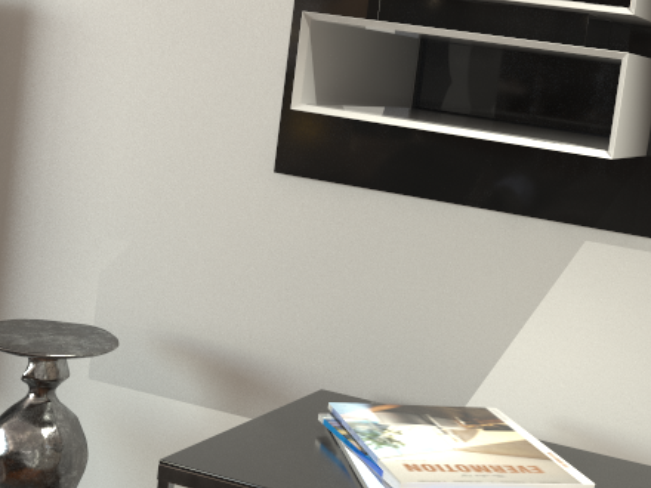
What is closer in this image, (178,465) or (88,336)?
(178,465)

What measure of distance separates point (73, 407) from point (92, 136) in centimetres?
46

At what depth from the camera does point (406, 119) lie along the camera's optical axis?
176cm

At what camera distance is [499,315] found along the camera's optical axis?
1.92 meters

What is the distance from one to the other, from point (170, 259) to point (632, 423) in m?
0.79

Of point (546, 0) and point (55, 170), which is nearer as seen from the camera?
point (546, 0)

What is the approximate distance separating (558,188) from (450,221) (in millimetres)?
178

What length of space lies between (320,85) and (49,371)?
604 millimetres

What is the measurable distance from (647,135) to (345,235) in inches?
19.7

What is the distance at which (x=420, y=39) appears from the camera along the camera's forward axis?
2172mm

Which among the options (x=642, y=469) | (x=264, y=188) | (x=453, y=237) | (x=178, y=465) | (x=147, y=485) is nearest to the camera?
(x=178, y=465)

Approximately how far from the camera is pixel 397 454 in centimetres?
161

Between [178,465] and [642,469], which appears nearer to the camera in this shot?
[178,465]

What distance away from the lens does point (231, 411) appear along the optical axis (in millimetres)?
2132

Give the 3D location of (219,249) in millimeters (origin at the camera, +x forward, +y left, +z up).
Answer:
(2116, 168, -8)

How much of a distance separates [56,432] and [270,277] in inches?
15.6

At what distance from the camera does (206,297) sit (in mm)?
2135

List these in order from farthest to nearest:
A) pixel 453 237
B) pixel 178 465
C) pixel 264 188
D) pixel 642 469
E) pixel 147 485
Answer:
pixel 147 485 > pixel 264 188 > pixel 453 237 > pixel 642 469 > pixel 178 465

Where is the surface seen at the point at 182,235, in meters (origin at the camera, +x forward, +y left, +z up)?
(2.14, 0.23, 0.01)

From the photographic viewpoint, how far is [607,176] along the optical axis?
5.98 ft

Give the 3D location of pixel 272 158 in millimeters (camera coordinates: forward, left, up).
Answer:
(2062, 81, 134)

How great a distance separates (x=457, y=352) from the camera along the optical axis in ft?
6.42

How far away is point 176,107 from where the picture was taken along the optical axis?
6.99 ft
